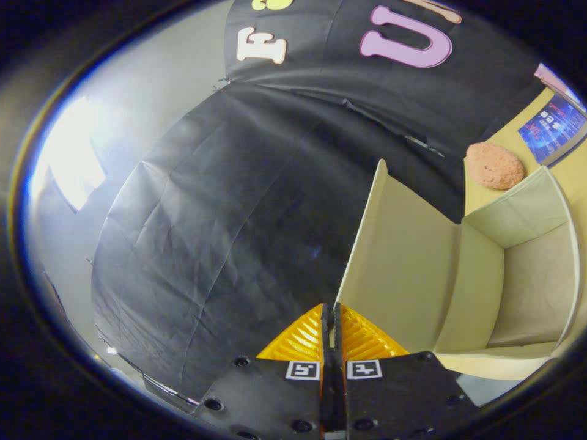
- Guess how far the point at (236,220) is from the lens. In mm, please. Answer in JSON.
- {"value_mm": 633}
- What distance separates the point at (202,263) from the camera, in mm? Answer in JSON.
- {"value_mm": 612}
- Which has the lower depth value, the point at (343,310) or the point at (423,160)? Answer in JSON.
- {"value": "point at (343,310)"}
